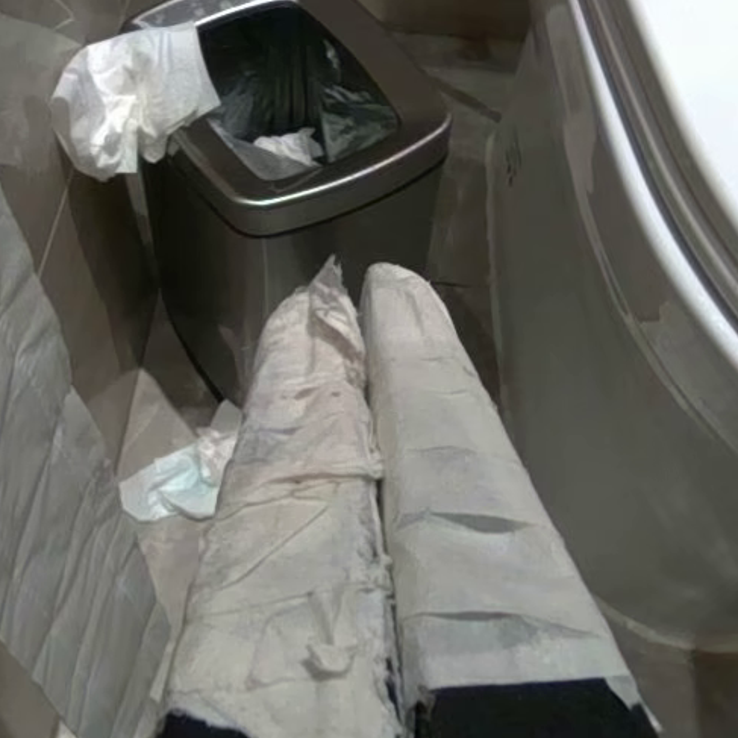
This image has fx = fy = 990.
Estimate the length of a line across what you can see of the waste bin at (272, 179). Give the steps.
True size ≈ 23.3 cm
Opposite edges: (148, 209), (447, 139)
Apparent size = √((447 - 148)² + (209 - 139)²) = 307 px
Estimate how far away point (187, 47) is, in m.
0.67
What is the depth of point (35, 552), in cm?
36.3
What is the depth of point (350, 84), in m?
0.75
